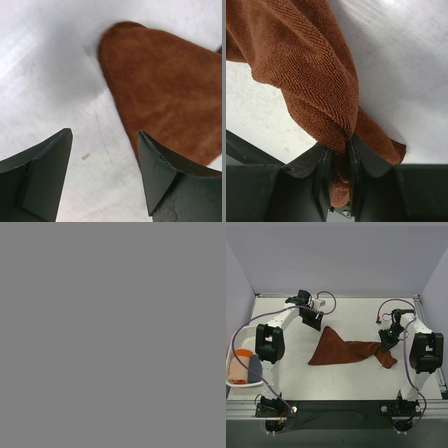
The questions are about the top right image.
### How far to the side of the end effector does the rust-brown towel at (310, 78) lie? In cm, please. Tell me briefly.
Best guess: 1.6 cm left.

